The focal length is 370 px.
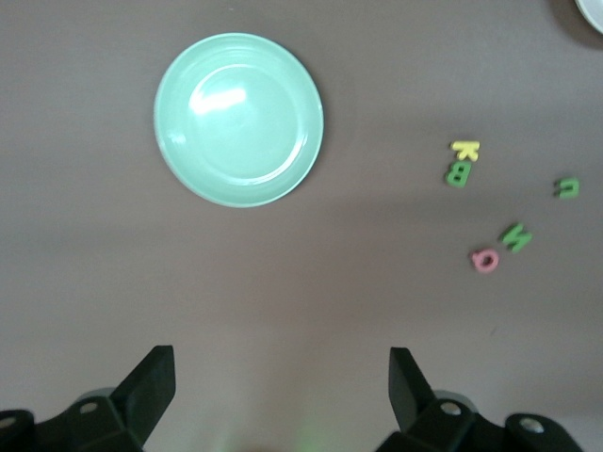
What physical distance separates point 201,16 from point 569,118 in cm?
46.4

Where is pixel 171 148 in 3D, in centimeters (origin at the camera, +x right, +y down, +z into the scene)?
(-16.3, -10.0, 44.7)

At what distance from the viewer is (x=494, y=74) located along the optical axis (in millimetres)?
436

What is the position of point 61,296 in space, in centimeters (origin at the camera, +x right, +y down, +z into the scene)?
(-36.1, 9.8, 53.8)

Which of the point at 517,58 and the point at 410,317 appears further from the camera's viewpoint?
the point at 410,317

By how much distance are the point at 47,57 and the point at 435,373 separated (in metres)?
0.691

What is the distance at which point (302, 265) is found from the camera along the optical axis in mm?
519

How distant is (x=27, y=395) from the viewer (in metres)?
0.600

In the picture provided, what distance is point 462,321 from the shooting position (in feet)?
1.799

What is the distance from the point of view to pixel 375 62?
432 mm

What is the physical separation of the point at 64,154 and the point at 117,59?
0.468 feet

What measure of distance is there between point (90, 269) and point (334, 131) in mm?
397

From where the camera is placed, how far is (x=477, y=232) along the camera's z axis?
0.501m

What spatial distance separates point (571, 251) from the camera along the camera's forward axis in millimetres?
510

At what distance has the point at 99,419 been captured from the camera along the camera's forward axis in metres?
0.099

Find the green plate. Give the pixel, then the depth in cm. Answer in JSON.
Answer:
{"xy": [239, 121], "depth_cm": 45.1}

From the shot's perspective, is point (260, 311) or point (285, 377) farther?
point (285, 377)

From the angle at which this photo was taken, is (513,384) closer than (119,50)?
No
